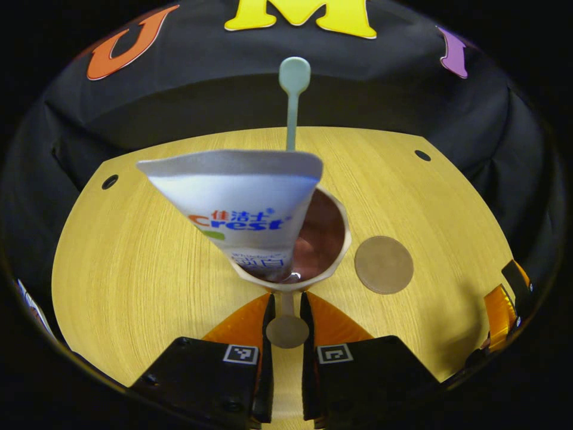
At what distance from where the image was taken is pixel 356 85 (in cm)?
33.0

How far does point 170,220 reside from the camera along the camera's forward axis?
267 mm

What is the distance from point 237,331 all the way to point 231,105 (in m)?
0.459

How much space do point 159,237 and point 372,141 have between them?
1.680ft

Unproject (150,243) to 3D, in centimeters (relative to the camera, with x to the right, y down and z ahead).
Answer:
(-21.2, 5.0, 24.0)

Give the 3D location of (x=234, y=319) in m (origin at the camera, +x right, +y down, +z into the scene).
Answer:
(-0.032, 0.071, 0.096)

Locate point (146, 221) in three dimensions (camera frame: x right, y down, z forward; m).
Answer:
(-0.242, 0.010, 0.266)

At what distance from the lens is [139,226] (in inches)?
10.20

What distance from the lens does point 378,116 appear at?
1.333 ft

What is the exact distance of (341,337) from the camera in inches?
2.97

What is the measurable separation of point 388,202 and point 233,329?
0.313m

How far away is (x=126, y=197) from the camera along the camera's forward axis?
299mm

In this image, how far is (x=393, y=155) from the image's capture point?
38.4 centimetres

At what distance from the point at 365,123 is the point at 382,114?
0.201 feet

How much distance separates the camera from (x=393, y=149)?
39.9cm

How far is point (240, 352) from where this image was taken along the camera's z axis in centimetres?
5.8

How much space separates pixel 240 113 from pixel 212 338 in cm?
46.6
